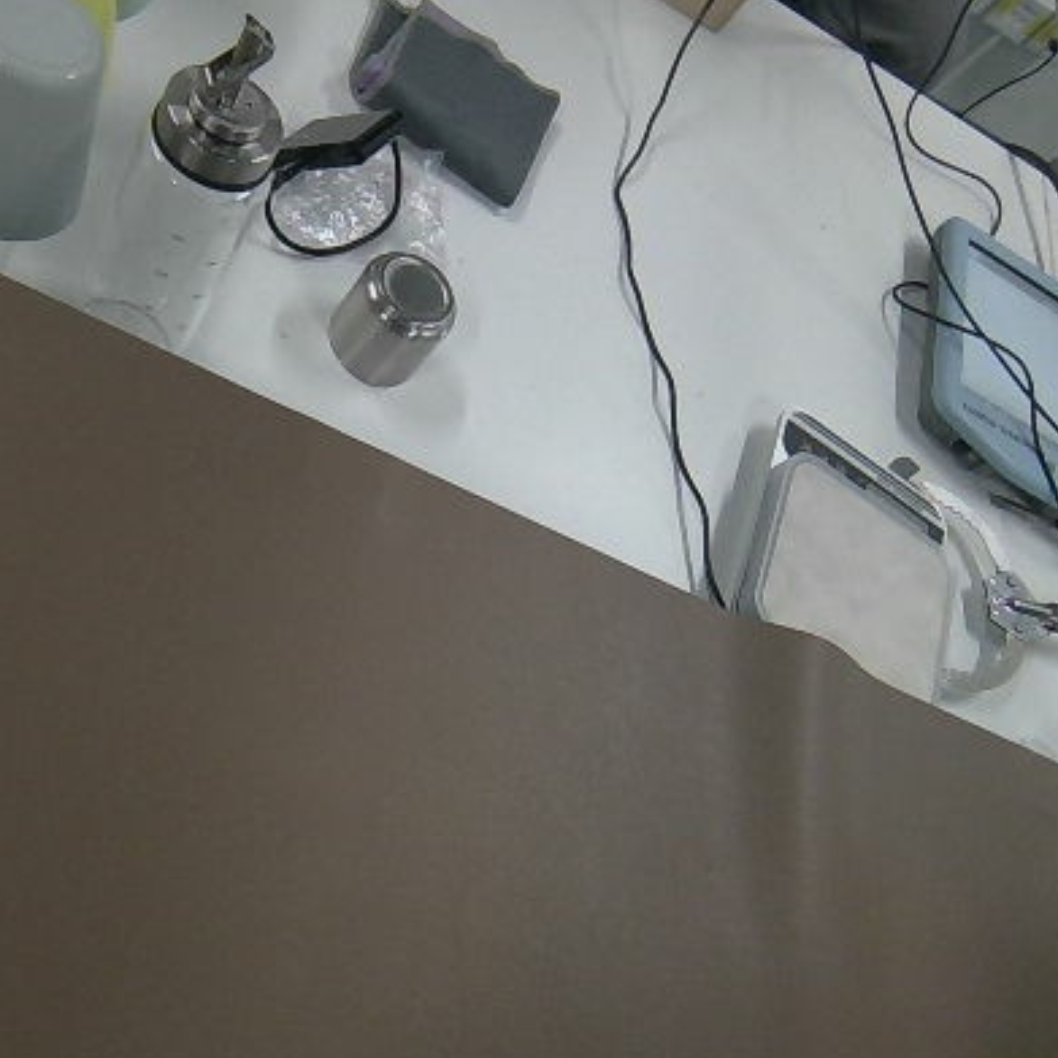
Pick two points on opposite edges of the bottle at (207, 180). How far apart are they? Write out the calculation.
True span ≈ 4.8 cm
Opposite edges: (142, 152), (253, 201)
Apparent span = √((253 − 142)² + (201 − 152)²) = 121 px
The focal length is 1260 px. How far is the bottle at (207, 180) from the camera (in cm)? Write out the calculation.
Depth = focal length × true span ÷ apparent span = 1260 × 4.8 ÷ 121 = 50.0 cm
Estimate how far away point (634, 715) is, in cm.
56.5
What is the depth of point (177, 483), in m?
0.51
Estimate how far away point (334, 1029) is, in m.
0.45
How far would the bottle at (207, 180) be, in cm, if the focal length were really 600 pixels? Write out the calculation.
Depth = focal length × true span ÷ apparent span = 600 × 4.8 ÷ 121 = 23.8 cm
